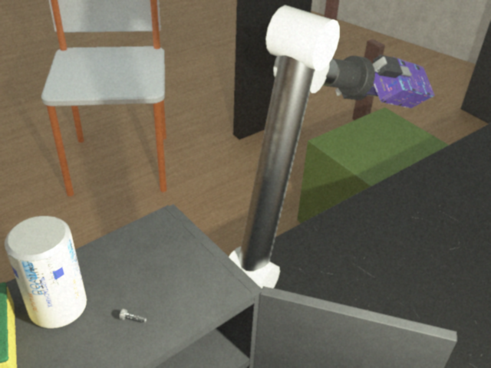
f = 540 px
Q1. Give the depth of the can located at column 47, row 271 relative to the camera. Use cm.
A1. About 56 centimetres.

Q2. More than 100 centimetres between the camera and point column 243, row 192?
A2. Yes.

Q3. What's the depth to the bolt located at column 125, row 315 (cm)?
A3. About 63 centimetres.

